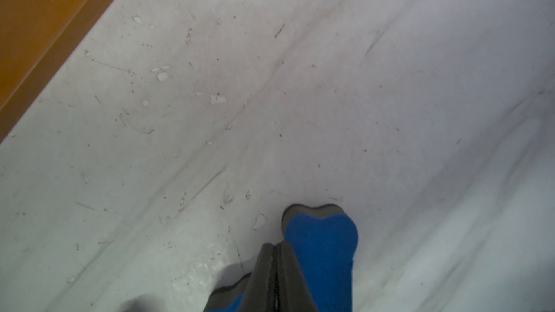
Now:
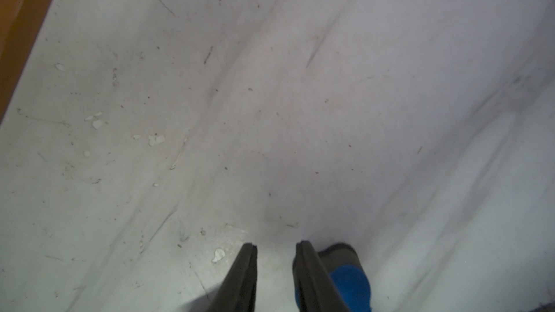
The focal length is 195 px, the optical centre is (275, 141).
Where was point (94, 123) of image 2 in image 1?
[160, 75]
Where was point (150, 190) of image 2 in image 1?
[202, 147]
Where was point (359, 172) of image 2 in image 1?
[404, 155]
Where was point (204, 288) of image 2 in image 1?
[239, 256]
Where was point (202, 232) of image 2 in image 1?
[247, 196]
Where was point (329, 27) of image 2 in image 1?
[388, 24]
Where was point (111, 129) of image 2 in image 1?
[174, 83]
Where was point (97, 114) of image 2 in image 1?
[164, 68]
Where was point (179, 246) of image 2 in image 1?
[221, 207]
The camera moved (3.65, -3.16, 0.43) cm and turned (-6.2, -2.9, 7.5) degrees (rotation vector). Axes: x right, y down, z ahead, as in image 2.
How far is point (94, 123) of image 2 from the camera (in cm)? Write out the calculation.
In image 1: (160, 75)
Lens distortion: small
Without the rotation = (160, 75) rotated by (6.2, 2.9, -7.5) degrees = (160, 68)
Parallax in x = 160 - 94 = 66 px
Pixels from centre = 160 - 275 = -115 px
Depth = (focal length * move right - pixels from centre * move ahead) / parallax = (195 * 3.65 - (-115) * 0.43) / 66 = (711.75 - (-49.45)) / 66 = 761.2 / 66 = 11.5 cm
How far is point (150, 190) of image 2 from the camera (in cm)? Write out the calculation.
In image 1: (202, 147)
Lens distortion: small
Without the rotation = (202, 147) rotated by (6.2, 2.9, -7.5) degrees = (213, 135)
Parallax in x = 213 - 150 = 63 px
Pixels from centre = 213 - 275 = -62 px
Depth = (focal length * move right - pixels from centre * move ahead) / parallax = (195 * 3.65 - (-62) * 0.43) / 63 = (711.75 - (-26.66)) / 63 = 738.41 / 63 = 11.7 cm
